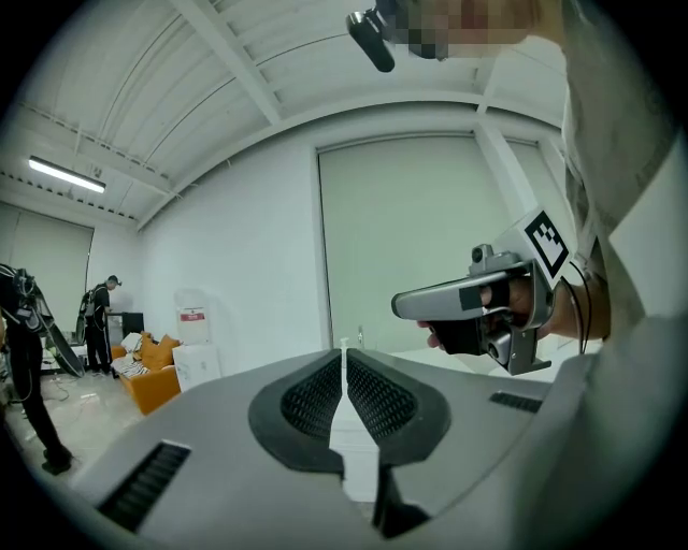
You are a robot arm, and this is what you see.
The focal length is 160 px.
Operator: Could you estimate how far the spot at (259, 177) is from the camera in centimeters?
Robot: about 130.8 centimeters
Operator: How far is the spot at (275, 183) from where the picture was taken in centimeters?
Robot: about 125.4 centimeters
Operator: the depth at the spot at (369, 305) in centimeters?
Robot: about 114.9 centimeters
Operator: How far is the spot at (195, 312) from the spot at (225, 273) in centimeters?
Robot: about 42.1 centimeters
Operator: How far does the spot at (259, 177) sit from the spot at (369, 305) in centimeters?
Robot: about 150.9 centimeters
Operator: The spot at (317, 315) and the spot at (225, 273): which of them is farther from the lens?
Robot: the spot at (225, 273)
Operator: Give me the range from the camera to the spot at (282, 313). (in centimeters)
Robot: about 109.7 centimeters
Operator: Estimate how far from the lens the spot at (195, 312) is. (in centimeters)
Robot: about 104.8 centimeters
